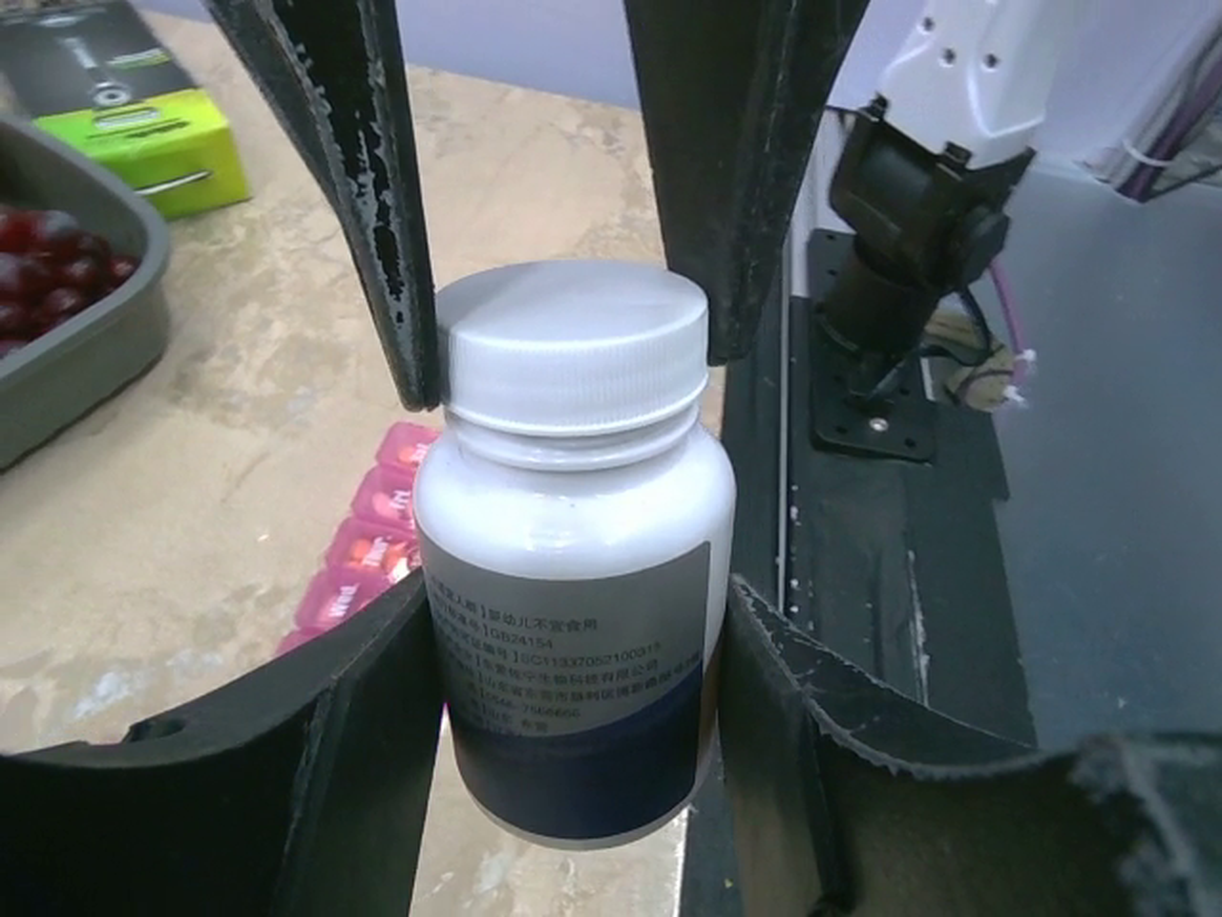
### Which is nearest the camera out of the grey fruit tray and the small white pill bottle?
The small white pill bottle.

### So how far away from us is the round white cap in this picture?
89 mm.

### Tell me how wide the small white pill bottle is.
45 mm.

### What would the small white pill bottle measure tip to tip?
97 mm.

